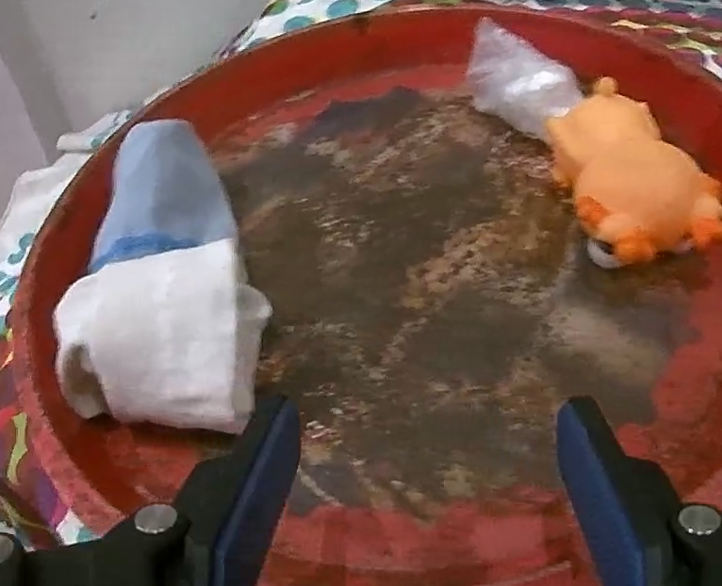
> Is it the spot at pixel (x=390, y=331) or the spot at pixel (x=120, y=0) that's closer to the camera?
the spot at pixel (x=390, y=331)
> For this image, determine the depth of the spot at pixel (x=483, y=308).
about 0.207 m
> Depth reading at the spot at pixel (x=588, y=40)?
about 0.272 m
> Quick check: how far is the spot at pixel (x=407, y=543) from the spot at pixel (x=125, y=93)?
about 0.711 m
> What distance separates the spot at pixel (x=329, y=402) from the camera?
about 0.192 m
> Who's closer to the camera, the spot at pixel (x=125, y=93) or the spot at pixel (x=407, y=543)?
the spot at pixel (x=407, y=543)
